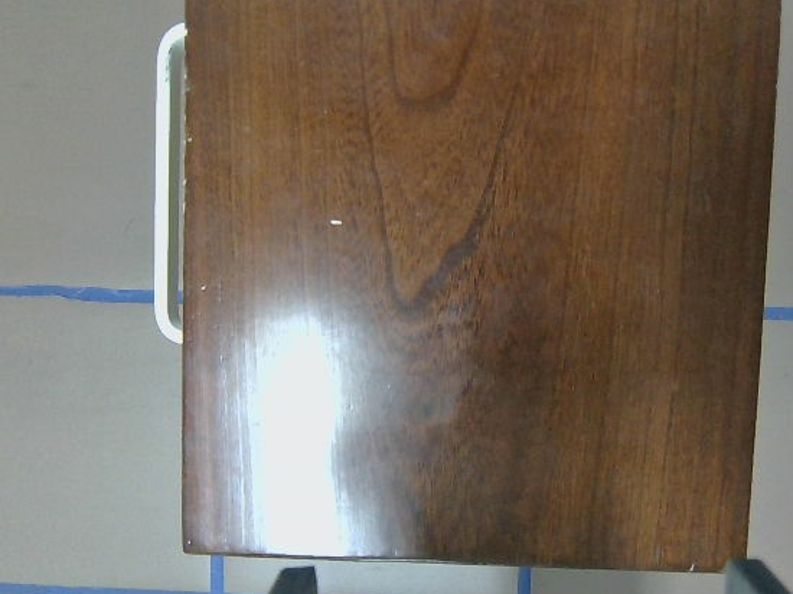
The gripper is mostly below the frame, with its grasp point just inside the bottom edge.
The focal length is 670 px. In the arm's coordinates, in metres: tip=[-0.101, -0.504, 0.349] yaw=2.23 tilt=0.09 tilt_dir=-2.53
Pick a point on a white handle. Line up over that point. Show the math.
White handle: pixel (170, 54)
Spot straight below the gripper: (494, 458)
Error right in the picture ≈ -0.163 m
Error up in the picture ≈ 0.204 m
Picture right, in the arm's axes = (cos(yaw), sin(yaw)) = (cos(2.23), sin(2.23)) = (-0.612, 0.790)
Picture up, in the arm's axes = (-sin(yaw), cos(yaw)) = (-0.790, -0.612)
Move = error right × picture right + error up × picture up = -0.163 × (-0.612, 0.790) + 0.204 × (-0.790, -0.612) = (-0.061, -0.254) m
Goal = tip + move = (-0.101, -0.504) + (-0.061, -0.254) = (-0.162, -0.758) m
Distance to move = √((-0.061)² + (-0.254)²) = 0.261 m
Lined up before the move (within 0.02 m)? 0.261 ≥ 0.02, so no
